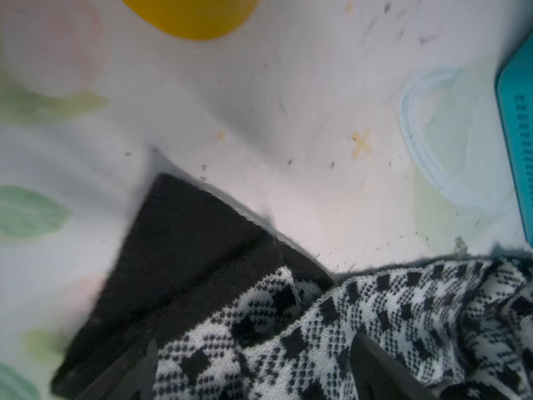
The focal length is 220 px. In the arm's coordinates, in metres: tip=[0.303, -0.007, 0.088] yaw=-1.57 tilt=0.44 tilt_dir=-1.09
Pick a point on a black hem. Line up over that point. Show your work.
Black hem: pixel (183, 242)
Where the gripper would land: (214, 262)
Gap right in the image: about -0.020 m
Gap up in the image: about 0.017 m
Image right, in the arm's axes = (cos(yaw), sin(yaw)) = (cos(-1.57), sin(-1.57)) = (0.001, -1.000)
Image up, in the arm's axes = (-sin(yaw), cos(yaw)) = (1.000, 0.001)
Move = gap right * image right + gap up * image up = -0.020 * (0.001, -1.000) + 0.017 * (1.000, 0.001) = (0.017, 0.020) m
Target = tip + move = (0.303, -0.007) + (0.017, 0.020) = (0.320, 0.013) m
Distance to move = sqrt(0.017^2 + 0.020^2) = 0.026 m
Lined up already (within 0.02 m)? 0.026 >= 0.02, so no
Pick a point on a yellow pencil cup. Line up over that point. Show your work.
Yellow pencil cup: pixel (189, 17)
Where the gripper would land: (214, 262)
Gap right in the image: about -0.006 m
Gap up in the image: about 0.138 m
Image right, in the arm's axes = (cos(yaw), sin(yaw)) = (cos(-1.57), sin(-1.57)) = (0.001, -1.000)
Image up, in the arm's axes = (-sin(yaw), cos(yaw)) = (1.000, 0.001)
Move = gap right * image right + gap up * image up = -0.006 * (0.001, -1.000) + 0.138 * (1.000, 0.001) = (0.138, 0.006) m
Target = tip + move = (0.303, -0.007) + (0.138, 0.006) = (0.441, -0.001) m
Distance to move = sqrt(0.138^2 + 0.006^2) = 0.138 m
Lined up already (within 0.02 m)? 0.138 >= 0.02, so no
